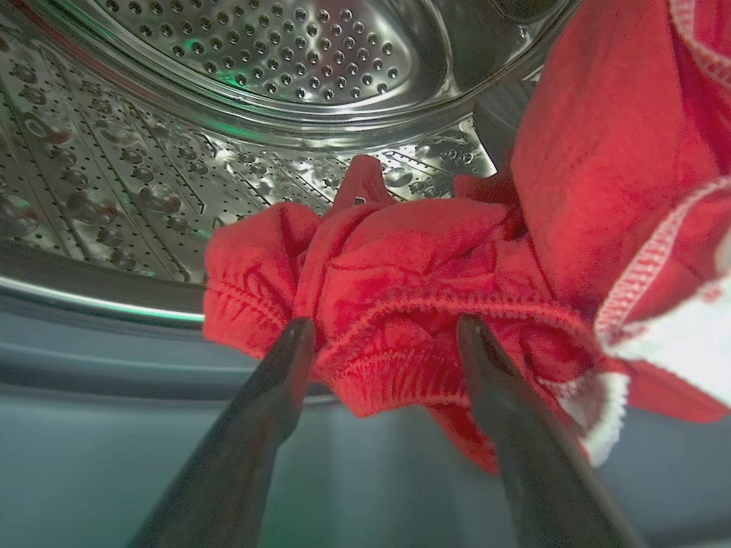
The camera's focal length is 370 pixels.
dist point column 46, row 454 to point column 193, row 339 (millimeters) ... 60
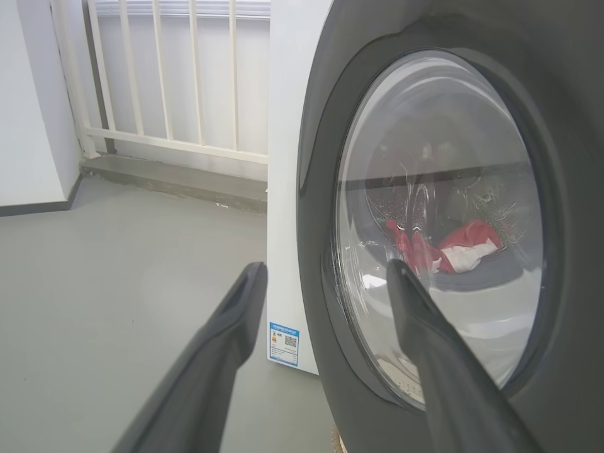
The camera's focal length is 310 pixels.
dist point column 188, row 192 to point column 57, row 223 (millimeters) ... 548
